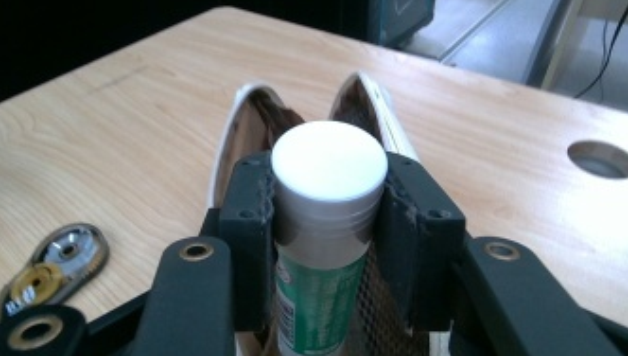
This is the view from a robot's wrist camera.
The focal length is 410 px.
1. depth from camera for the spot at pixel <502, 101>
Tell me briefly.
41.7 cm from the camera.
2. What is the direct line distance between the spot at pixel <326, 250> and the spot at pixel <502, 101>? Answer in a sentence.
My estimate is 38.4 cm.
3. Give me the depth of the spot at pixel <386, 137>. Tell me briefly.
Close to 20.3 cm.
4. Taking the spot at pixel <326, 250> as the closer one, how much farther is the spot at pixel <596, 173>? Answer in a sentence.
It's 25.8 cm farther away.
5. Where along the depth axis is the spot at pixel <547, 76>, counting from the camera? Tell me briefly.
Somewhere near 146.8 cm.
